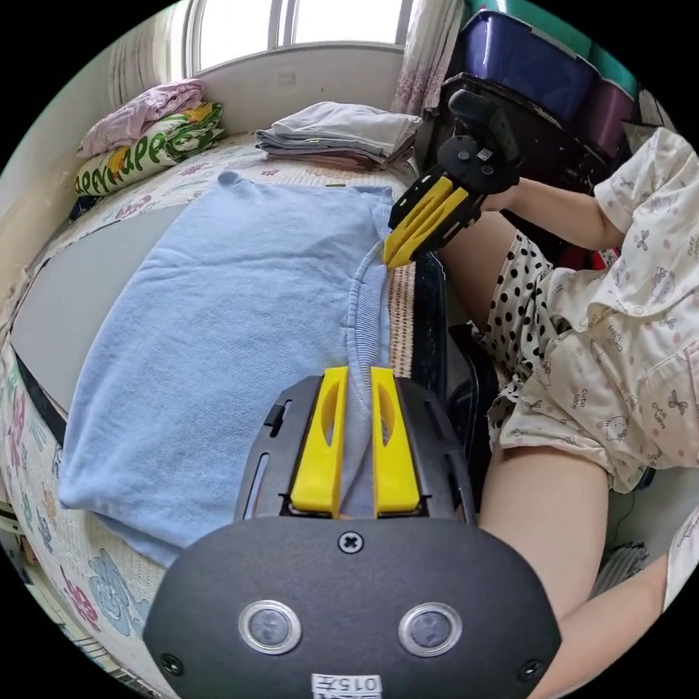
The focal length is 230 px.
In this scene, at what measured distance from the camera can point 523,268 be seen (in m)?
0.368

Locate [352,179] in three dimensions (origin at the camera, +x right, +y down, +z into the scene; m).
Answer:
(0.005, -0.536, 0.606)

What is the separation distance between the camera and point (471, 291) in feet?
1.530

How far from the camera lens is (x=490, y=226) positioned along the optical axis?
0.411m

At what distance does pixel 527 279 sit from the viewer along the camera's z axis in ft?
1.189

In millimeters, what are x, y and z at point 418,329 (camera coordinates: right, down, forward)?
(105, -31, 337)

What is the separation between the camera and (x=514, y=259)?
0.380 m

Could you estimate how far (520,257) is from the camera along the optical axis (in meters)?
0.371

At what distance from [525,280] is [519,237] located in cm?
10.1

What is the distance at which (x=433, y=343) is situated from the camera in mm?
336

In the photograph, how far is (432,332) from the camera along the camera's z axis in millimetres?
343

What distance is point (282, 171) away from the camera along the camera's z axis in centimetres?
64.6

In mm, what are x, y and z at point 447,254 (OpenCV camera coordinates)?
(232, -232, 488)
